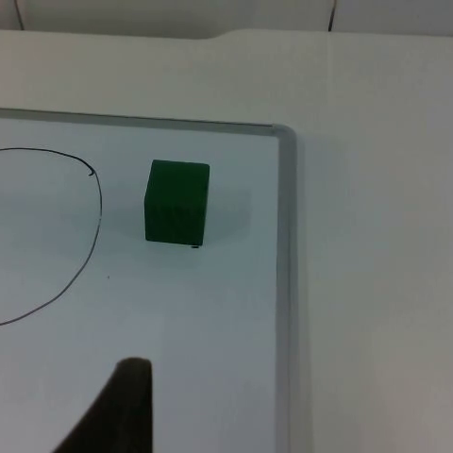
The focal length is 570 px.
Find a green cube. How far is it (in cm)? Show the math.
Pixel: (176, 203)
Endpoints: (171, 242), (179, 161)
Apparent span = sqrt((179 - 171)^2 + (242 - 161)^2) = 81 px
True span: about 6.8 cm
Distance from the camera = focal length * true span / apparent span = 570 * 6.8 / 81 = 47.9 cm
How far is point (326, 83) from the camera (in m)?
0.642
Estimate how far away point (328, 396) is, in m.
0.399
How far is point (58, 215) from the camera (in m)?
0.510
